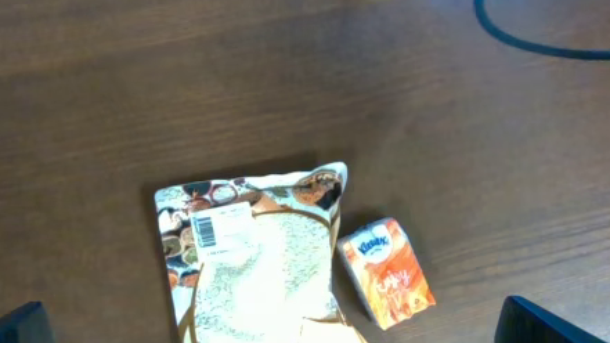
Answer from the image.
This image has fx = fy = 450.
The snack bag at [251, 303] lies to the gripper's left.
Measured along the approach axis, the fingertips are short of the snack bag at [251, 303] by 8 in.
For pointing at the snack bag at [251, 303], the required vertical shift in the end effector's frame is down.
